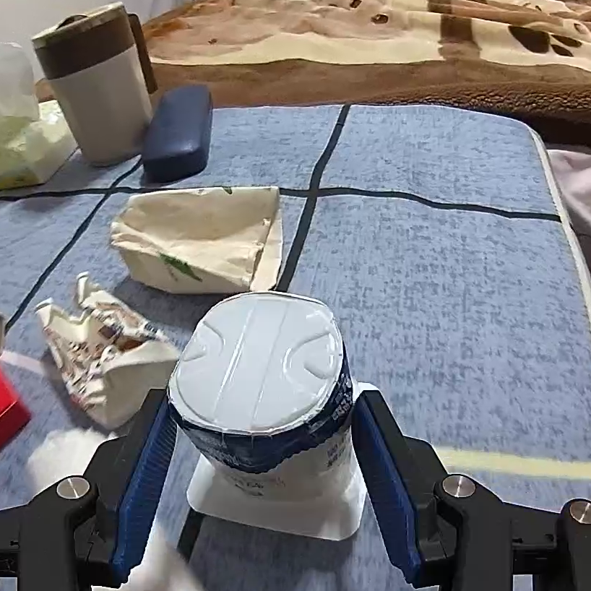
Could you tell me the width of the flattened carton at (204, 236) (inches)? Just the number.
3.9

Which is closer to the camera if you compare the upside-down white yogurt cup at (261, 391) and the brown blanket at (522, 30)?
upside-down white yogurt cup

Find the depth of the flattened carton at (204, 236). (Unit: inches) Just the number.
10.2

